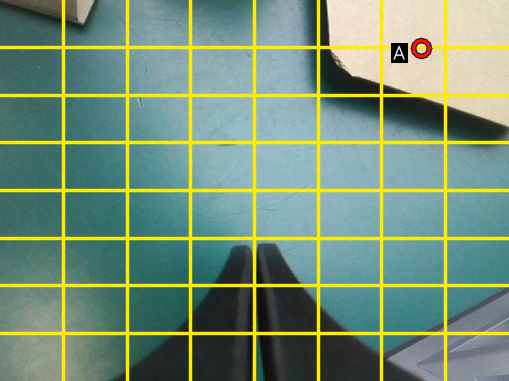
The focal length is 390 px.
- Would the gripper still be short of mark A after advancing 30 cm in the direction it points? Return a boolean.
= False
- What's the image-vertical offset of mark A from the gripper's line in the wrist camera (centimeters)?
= up 5.8
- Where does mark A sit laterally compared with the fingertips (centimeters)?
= right 9.6
